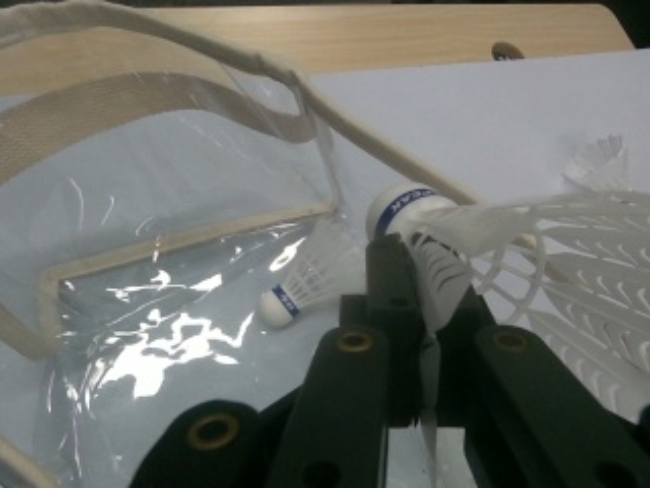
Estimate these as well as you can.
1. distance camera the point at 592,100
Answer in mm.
About 497 mm
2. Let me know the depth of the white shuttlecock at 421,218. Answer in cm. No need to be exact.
About 13 cm
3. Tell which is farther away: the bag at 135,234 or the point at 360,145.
The bag at 135,234
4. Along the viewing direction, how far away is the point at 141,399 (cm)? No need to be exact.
About 28 cm
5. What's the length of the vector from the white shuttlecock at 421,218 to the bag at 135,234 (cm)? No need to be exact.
About 24 cm
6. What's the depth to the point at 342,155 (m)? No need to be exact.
About 0.38 m
